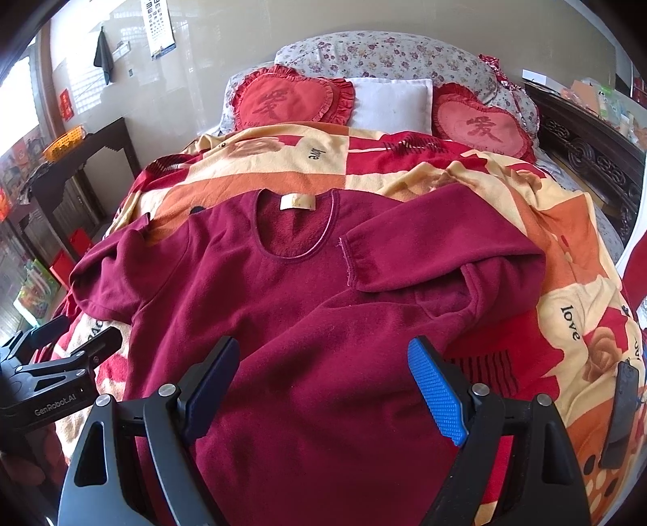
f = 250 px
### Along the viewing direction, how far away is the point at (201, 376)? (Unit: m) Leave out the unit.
0.079

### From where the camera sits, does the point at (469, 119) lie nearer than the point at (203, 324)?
Nope

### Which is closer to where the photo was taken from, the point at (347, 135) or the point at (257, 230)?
point at (257, 230)

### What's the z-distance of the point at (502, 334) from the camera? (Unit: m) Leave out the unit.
0.199

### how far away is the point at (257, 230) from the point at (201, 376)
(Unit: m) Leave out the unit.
0.239

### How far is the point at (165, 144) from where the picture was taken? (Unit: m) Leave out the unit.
1.212

